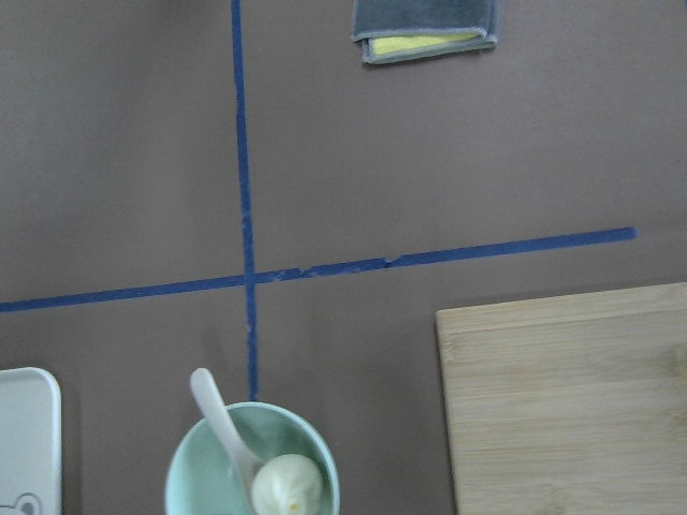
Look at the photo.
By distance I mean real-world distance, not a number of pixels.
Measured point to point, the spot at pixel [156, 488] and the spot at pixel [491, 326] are 13 inches apart.
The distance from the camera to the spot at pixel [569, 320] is 15 inches.
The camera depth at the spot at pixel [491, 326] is 15 inches.
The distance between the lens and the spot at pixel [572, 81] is 17 inches.
